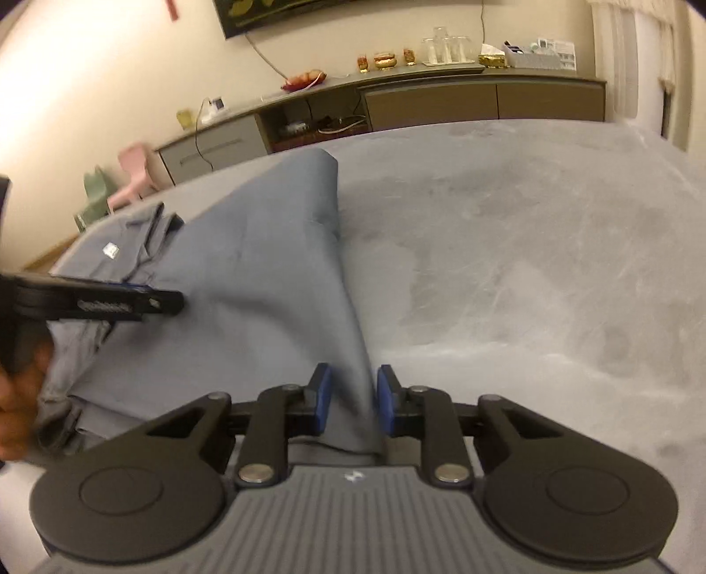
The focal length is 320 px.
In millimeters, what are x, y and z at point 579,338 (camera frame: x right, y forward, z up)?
(146, 179, -23)

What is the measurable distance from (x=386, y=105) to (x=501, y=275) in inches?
51.52

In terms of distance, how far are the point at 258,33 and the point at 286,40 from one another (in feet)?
0.550

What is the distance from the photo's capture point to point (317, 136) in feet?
4.714

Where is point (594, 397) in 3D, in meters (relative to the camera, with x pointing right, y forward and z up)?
(0.137, 0.147, -0.053)

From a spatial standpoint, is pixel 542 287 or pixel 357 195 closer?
pixel 542 287

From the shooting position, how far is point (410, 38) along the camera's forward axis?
4.181ft

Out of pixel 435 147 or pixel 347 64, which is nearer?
pixel 435 147

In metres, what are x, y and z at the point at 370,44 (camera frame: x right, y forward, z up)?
(0.090, 1.319, 1.325)

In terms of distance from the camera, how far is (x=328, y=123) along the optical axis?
1.499 meters

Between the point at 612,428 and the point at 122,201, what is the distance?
243.0 cm

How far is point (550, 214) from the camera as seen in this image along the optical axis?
10.87 inches

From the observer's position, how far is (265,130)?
140.8 centimetres

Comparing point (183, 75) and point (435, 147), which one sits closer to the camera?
point (435, 147)

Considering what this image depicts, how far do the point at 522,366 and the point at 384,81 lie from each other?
1.467m

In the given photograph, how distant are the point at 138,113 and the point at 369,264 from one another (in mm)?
2284

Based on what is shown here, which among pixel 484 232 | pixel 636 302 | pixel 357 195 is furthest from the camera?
pixel 357 195

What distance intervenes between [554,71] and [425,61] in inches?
26.53

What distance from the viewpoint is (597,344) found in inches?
6.74

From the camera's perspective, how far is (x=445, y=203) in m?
0.320

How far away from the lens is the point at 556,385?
0.528ft

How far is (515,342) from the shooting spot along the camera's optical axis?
0.629 feet

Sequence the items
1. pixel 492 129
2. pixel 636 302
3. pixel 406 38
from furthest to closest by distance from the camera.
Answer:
pixel 406 38
pixel 492 129
pixel 636 302
